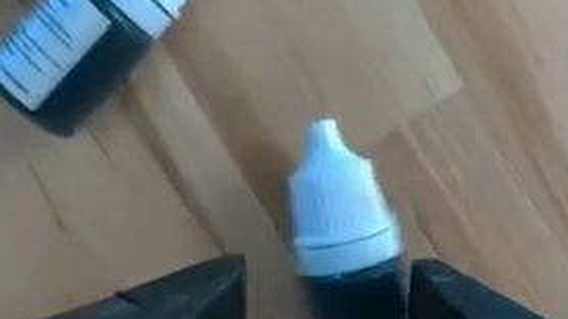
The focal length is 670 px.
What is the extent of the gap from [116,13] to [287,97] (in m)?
0.035

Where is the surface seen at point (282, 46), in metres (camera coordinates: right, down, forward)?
(0.000, -0.021, 0.124)

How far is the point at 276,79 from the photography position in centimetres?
12.4

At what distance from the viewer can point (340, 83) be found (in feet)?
0.409

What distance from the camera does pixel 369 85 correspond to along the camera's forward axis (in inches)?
4.91

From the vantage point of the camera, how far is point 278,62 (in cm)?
12.4

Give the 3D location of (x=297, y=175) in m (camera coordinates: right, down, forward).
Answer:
(0.002, 0.003, 0.119)

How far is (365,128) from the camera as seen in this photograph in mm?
125

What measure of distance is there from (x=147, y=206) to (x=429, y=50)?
60 mm

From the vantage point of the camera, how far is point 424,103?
12.5 centimetres

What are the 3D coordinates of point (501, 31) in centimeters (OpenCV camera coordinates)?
(4.0, -2.4, 12.5)

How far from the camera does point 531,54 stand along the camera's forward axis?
4.92 inches

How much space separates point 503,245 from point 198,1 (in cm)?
7.3

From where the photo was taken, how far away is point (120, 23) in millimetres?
107

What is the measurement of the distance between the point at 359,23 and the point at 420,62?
1.4cm

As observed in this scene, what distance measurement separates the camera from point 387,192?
0.413 ft

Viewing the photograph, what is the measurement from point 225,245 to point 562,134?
6.7cm

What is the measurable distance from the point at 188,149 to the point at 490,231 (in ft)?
0.194
